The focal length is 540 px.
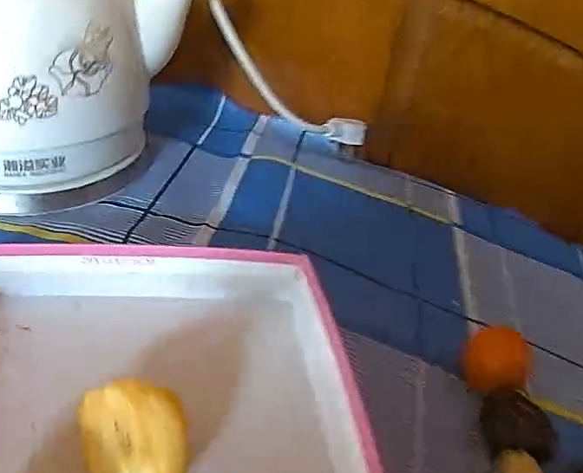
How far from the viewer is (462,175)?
48.9 cm

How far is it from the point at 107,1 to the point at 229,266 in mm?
170

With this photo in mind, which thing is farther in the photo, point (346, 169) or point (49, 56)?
point (346, 169)

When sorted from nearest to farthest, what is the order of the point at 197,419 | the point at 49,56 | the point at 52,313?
the point at 197,419, the point at 52,313, the point at 49,56

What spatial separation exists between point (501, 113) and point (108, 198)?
13.58 inches

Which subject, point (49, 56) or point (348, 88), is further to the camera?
point (348, 88)

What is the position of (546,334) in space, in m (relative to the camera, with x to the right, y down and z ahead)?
(0.182, 0.057, 0.341)

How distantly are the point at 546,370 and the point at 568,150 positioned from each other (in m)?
0.24

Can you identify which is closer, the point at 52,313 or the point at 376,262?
the point at 52,313

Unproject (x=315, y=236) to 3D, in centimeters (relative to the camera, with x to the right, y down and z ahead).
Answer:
(1.5, 0.0, 34.1)

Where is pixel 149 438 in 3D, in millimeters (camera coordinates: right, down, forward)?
(-47, 69, 167)

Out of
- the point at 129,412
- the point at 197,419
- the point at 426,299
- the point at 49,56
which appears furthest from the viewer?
the point at 426,299

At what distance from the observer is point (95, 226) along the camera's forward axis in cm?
30.1

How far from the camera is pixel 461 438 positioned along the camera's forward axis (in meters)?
0.25

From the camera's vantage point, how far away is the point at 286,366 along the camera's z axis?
0.790ft

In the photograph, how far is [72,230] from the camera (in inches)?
11.57

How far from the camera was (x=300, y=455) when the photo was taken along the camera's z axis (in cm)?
20.6

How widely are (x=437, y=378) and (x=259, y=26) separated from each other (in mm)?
317

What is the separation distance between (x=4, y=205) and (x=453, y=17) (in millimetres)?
377

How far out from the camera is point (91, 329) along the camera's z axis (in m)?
0.23

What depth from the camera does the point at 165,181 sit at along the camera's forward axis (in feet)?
1.17

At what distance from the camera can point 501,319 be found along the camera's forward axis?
338mm

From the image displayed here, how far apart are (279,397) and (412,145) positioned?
32.1 cm
